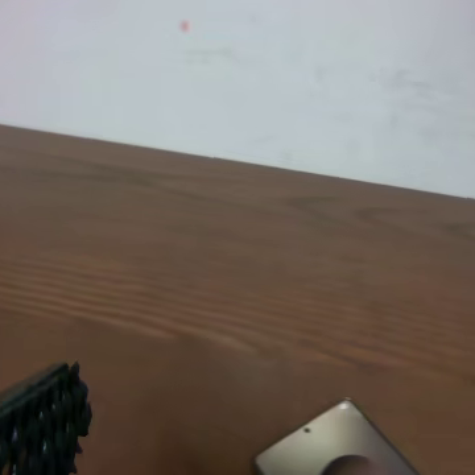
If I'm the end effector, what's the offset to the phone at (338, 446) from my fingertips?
Shift 0.02 m to the right, 0.15 m down and 0.11 m forward.

